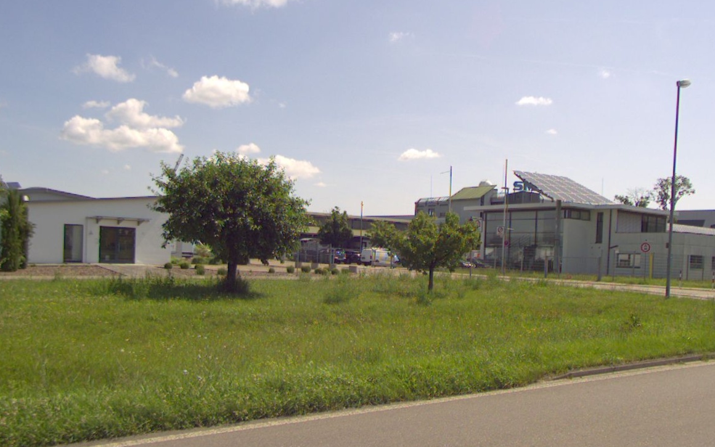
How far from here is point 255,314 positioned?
47.2 ft

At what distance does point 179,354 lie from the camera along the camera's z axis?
32.9 feet

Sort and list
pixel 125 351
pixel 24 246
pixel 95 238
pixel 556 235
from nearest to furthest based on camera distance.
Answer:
1. pixel 125 351
2. pixel 24 246
3. pixel 95 238
4. pixel 556 235

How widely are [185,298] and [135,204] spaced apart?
26527 mm

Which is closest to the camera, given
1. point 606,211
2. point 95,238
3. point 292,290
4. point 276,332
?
point 276,332

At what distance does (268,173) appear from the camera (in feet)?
59.4

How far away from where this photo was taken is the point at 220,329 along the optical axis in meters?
13.0

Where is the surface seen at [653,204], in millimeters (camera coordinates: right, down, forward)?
(30445, -1801, 64126)

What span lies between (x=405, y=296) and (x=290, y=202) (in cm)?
452

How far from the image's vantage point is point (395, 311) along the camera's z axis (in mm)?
16999

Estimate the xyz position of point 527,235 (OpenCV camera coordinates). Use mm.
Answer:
(19036, 1407, 68915)

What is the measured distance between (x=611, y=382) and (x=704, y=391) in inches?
42.3

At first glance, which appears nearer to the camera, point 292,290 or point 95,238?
point 292,290

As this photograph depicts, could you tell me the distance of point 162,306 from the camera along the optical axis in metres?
13.7

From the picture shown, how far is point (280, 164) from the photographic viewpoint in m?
18.9

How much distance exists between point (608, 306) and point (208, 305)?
12.8 m

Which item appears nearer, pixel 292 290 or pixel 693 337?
pixel 693 337

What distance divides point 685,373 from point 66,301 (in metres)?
12.0

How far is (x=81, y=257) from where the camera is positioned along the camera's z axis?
123 ft

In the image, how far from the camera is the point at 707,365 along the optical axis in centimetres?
952

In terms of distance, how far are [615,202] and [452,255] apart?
42597 millimetres

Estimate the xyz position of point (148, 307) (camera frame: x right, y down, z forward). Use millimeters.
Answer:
(-4667, 1808, 13229)

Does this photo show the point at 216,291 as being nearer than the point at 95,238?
Yes
